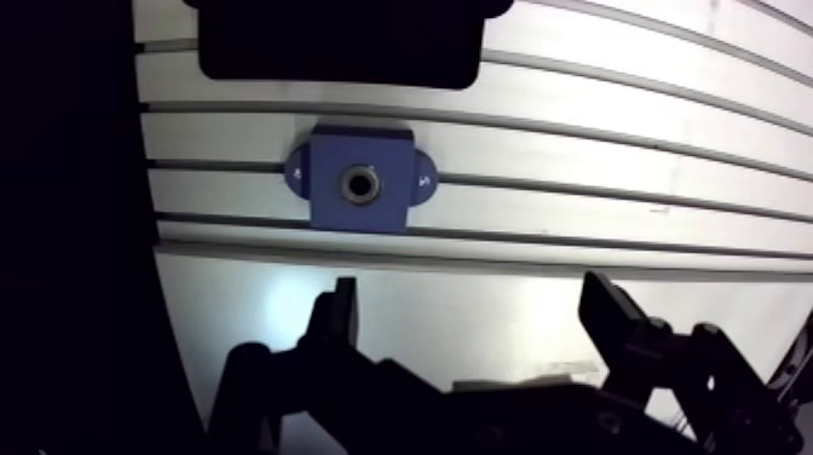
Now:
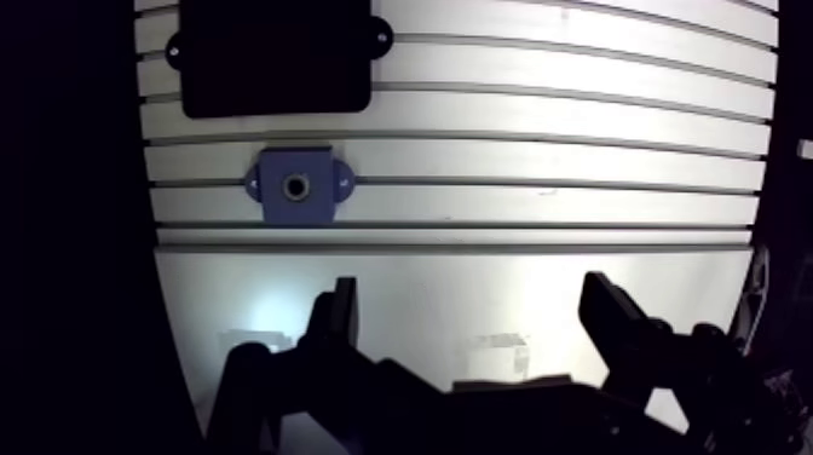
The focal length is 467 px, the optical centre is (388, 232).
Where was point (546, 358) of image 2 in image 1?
hidden
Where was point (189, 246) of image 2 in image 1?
[201, 245]
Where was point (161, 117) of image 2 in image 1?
[166, 73]
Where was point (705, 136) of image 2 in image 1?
[812, 161]
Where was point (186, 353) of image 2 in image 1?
[195, 369]
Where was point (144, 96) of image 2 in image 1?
[142, 42]
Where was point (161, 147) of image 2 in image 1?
[164, 113]
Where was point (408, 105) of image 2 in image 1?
[519, 86]
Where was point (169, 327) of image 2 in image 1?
[174, 340]
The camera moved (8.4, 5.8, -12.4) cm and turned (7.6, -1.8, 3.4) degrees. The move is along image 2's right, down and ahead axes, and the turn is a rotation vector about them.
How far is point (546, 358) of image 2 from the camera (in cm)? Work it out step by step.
Same point in image 1: hidden, so can't triangulate
Estimated depth ≈ 56.2 cm
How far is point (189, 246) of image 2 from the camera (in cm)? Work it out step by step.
Same point in image 1: (201, 245)
Lens distortion: too large to triangulate
Estimated depth ≈ 51.9 cm
